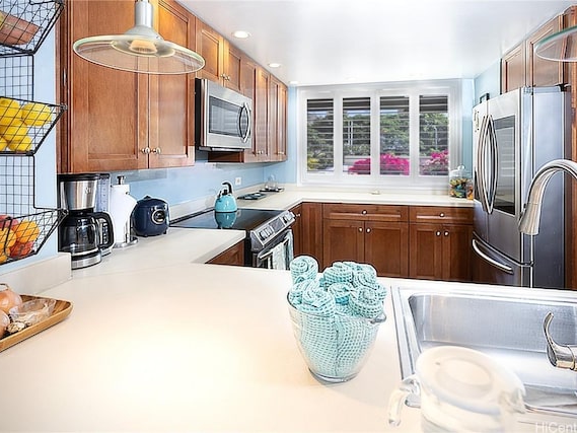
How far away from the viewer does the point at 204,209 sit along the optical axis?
3.38 m

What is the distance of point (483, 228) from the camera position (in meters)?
3.24

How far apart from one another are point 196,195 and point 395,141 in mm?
2410

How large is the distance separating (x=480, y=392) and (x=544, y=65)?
273cm

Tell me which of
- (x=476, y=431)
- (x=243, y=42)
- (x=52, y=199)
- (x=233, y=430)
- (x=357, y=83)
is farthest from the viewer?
(x=357, y=83)

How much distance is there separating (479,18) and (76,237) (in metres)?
2.50

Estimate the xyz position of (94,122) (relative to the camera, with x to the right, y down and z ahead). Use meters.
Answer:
(-0.76, -0.37, 1.66)

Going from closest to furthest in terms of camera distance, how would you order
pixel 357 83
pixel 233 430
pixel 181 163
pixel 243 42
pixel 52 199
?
pixel 233 430 → pixel 52 199 → pixel 181 163 → pixel 243 42 → pixel 357 83

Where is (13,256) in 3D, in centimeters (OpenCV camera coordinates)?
(-73, 11, 112)

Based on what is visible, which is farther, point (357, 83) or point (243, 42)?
point (357, 83)

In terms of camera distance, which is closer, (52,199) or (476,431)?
(476,431)

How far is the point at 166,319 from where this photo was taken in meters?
1.08

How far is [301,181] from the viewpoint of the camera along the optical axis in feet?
16.3

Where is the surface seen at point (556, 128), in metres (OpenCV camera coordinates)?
(1.55, -0.51, 2.40)

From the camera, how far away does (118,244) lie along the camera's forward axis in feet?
6.39

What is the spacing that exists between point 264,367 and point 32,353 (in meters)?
0.51

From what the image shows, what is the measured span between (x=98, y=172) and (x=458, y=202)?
10.3 ft

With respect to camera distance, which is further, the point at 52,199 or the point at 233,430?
the point at 52,199

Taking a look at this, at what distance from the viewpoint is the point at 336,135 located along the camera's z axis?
4.81 metres

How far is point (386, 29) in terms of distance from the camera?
272 centimetres

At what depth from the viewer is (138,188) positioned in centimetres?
252

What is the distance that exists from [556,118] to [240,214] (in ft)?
6.78

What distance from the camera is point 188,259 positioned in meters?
1.76
